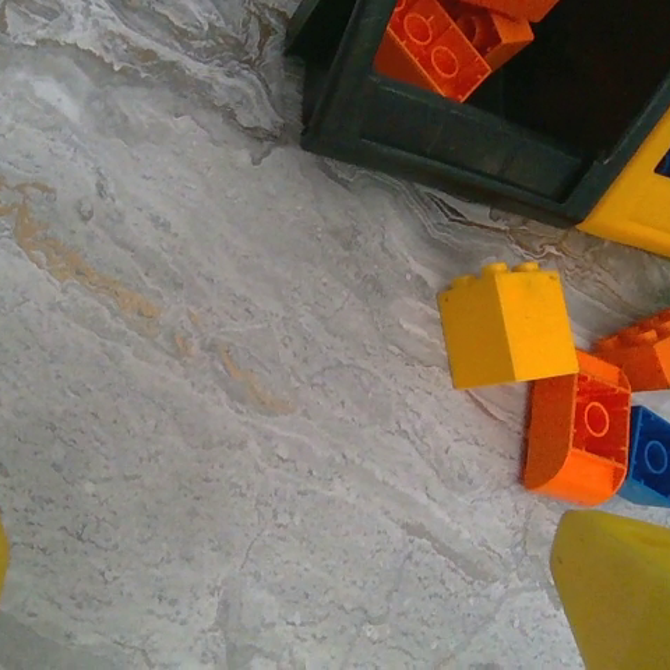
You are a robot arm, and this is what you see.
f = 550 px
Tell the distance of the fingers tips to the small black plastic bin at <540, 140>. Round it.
about 7 inches
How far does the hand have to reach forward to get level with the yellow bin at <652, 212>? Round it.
about 6 inches
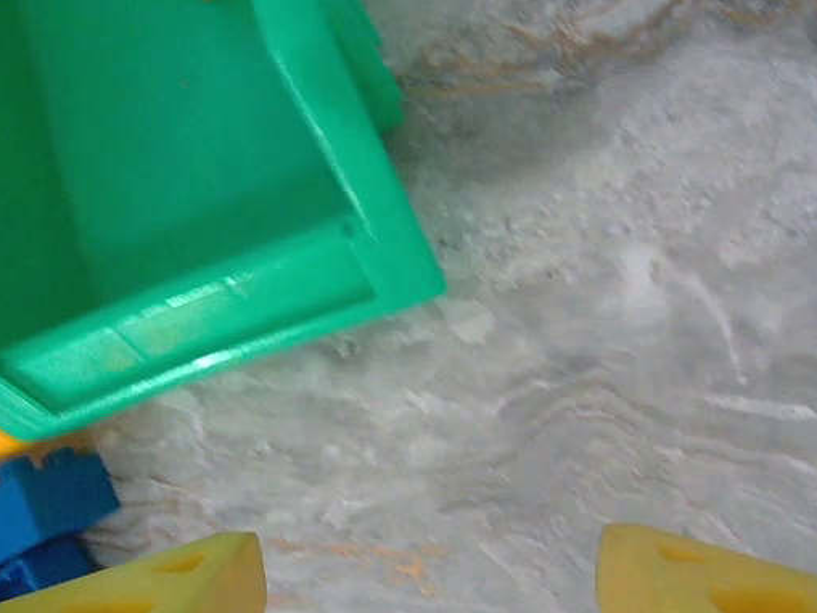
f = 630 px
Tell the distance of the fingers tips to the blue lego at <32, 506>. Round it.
about 5 inches
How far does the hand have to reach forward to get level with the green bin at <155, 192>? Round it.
about 5 inches
